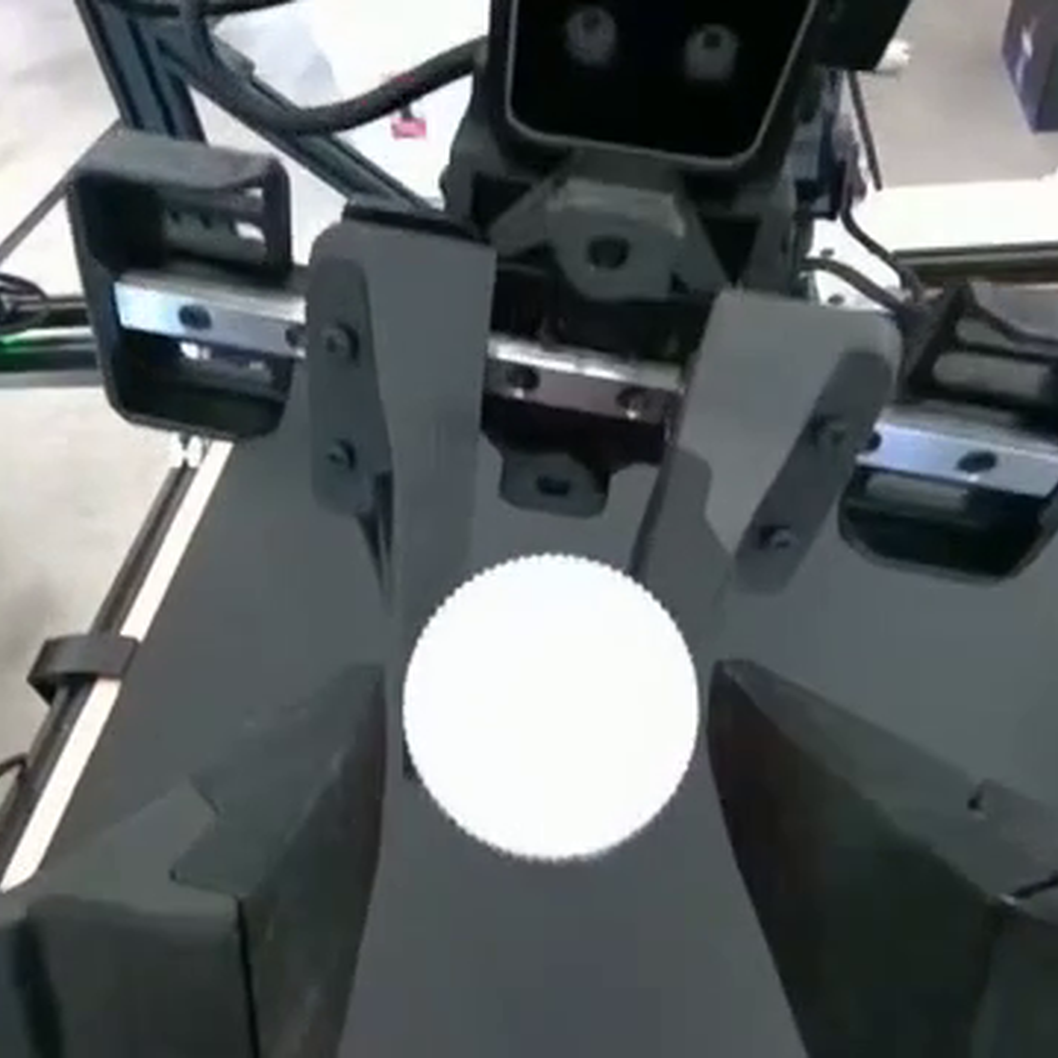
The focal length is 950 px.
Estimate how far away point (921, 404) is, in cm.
16.9
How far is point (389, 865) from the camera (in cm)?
41.1
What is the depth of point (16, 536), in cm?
187.9
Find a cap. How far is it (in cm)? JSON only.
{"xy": [545, 709], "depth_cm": 8.4}
